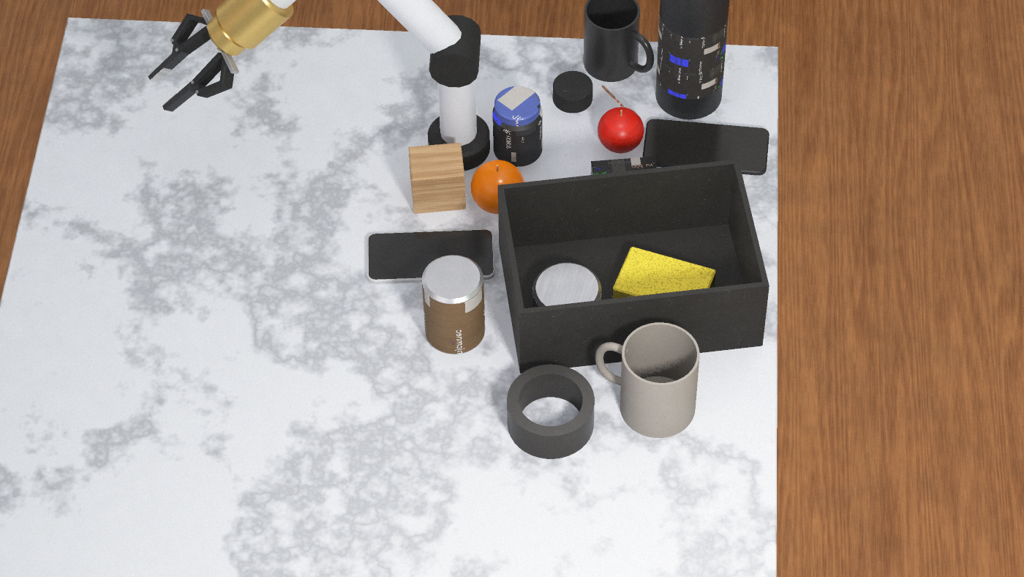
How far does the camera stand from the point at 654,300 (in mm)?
3017

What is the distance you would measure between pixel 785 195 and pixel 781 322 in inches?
10.09

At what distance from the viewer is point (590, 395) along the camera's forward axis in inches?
118.78

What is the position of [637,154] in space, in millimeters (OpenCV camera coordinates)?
(163, -174, 3310)

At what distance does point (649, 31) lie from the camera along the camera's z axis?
4302 mm

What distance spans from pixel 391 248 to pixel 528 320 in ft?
0.894

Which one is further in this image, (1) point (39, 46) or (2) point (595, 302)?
(1) point (39, 46)

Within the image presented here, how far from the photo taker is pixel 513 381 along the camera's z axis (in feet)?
9.943

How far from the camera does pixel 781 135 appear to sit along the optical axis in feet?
13.633

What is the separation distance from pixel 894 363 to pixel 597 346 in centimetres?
93.0

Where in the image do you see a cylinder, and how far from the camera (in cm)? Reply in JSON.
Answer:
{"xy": [573, 91], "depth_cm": 334.3}

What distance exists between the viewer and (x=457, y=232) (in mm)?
3223

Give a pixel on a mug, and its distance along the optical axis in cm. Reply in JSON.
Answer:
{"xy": [614, 40], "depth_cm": 332.5}

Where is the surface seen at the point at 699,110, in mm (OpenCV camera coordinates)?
(246, -232, 3335)

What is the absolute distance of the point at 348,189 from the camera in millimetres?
3279

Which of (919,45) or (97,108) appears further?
(919,45)

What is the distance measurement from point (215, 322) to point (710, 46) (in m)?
0.718

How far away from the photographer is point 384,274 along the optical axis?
3182 mm

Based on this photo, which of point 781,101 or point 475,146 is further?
point 781,101
